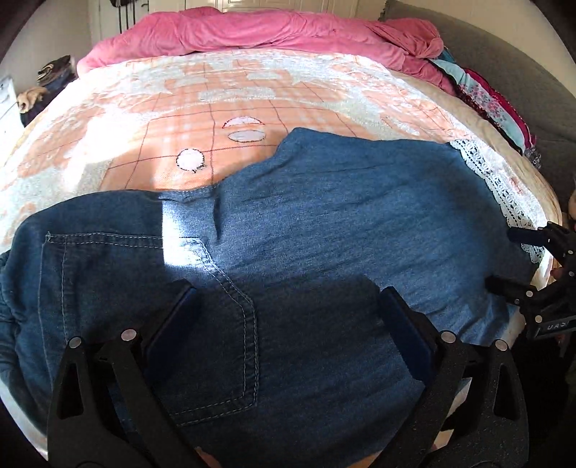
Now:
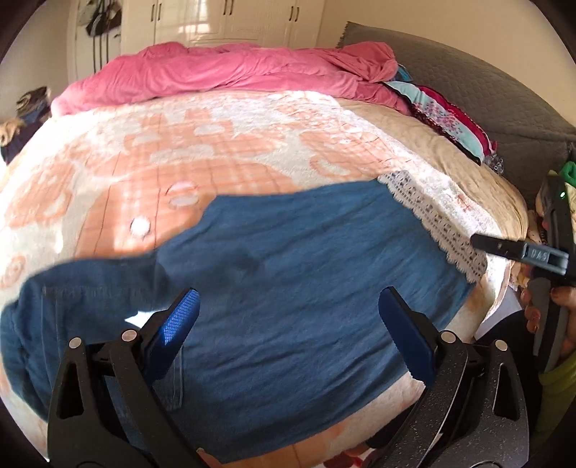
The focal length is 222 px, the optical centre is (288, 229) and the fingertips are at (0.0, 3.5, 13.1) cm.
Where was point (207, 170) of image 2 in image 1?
[271, 109]
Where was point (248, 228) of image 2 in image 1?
[337, 166]
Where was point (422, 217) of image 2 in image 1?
[493, 189]
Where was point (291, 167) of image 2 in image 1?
[362, 118]
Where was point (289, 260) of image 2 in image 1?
[390, 207]
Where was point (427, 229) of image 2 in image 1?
[498, 202]
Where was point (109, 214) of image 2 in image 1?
[148, 147]
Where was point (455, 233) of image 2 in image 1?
[520, 212]
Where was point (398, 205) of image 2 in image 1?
[472, 173]
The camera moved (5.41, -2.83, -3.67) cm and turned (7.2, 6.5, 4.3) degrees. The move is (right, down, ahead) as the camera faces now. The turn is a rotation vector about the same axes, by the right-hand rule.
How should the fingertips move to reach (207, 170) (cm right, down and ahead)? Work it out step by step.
In image 1: (271, 109)
Lens distortion: too large to triangulate
Estimated depth ≈ 28.2 cm
Right of the camera ≈ -11.0 cm
Down from the camera ≈ -8.1 cm
From the fingertips = (right, down, depth) - fingertips = (-11.0, -8.1, 28.2) - (0.0, 3.5, 13.1) = (-11.0, -11.6, 15.1) cm
If I closed now, would that point be between the fingertips? no
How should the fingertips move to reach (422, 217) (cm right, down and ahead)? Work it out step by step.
In image 1: (493, 189)
Lens distortion: too large to triangulate
Estimated depth ≈ 25.6 cm
Right of the camera ≈ 17.9 cm
Down from the camera ≈ -1.5 cm
From the fingertips = (right, down, depth) - fingertips = (17.9, -1.5, 25.6) - (0.0, 3.5, 13.1) = (17.9, -5.0, 12.5) cm
If I closed now, would that point be between the fingertips? no
